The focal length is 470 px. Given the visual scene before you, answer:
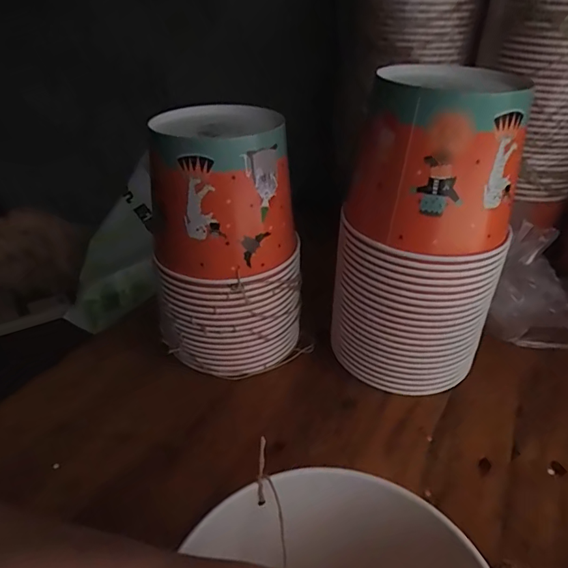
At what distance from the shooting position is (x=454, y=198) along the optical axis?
0.377m

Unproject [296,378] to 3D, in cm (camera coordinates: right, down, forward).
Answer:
(1.3, 10.4, 51.2)

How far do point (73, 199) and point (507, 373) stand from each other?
1146 mm

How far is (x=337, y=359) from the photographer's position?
0.535 meters

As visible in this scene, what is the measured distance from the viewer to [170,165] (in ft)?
1.341

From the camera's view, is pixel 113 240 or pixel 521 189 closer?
pixel 521 189

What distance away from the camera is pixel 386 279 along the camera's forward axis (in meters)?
0.441

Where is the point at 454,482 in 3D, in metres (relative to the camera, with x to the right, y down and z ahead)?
(0.152, 0.176, 0.414)

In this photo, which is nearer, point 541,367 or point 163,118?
point 163,118

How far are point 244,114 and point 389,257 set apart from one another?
21.6 cm

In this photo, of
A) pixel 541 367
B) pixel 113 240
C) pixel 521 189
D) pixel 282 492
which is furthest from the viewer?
pixel 113 240

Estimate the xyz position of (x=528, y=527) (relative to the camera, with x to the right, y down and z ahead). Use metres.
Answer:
(0.201, 0.200, 0.383)

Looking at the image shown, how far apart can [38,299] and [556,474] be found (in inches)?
37.18

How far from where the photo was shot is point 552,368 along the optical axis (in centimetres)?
52.9

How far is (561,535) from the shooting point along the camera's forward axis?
376 mm

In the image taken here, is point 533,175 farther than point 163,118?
Yes

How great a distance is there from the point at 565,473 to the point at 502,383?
0.108 m

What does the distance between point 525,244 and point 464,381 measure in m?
0.173

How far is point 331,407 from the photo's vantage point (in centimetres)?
48.3

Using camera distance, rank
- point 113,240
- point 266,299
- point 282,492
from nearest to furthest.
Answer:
point 282,492 → point 266,299 → point 113,240

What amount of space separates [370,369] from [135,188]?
601 mm

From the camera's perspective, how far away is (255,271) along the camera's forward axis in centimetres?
45.6

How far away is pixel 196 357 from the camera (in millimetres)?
516
